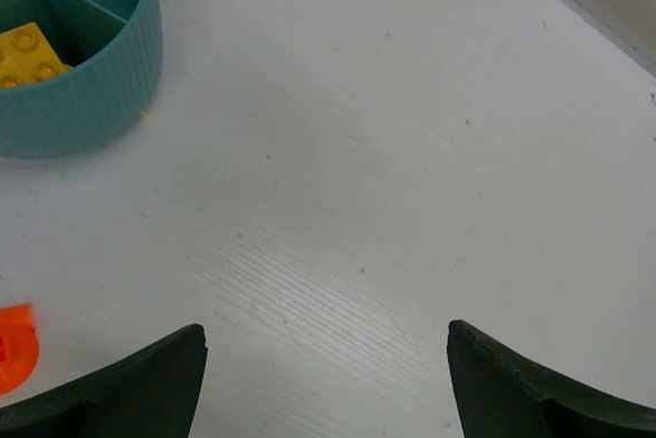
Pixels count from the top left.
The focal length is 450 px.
<question>If the photo were a map with north at the top, would the yellow brick at (16, 57) be south of the orange lego at (8, 350)?</question>
<answer>No.</answer>
<question>Which side should I shove the yellow brick at (16, 57) from, right or left, so it slides out of the frame across the closer side edge?</question>
<answer>Right.</answer>
<question>As the wrist camera sees it, which direction, left or right, takes the gripper away from contact with the yellow brick at (16, 57)?</question>
<answer>Right.</answer>
